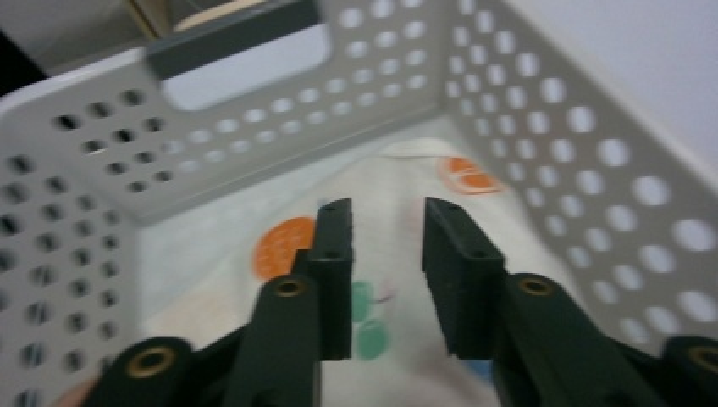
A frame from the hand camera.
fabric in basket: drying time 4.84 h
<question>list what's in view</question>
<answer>basket, printed cloth, gripper jaws</answer>
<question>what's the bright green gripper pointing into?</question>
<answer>gripper is black, not green; it's pointing into a basket</answer>
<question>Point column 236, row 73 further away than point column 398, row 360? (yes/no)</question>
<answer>Yes.</answer>
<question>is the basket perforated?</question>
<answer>Yes, its sides are full of holes.</answer>
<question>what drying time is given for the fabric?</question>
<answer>4.84 h</answer>
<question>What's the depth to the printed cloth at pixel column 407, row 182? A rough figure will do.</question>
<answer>Roughly 19 centimetres.</answer>
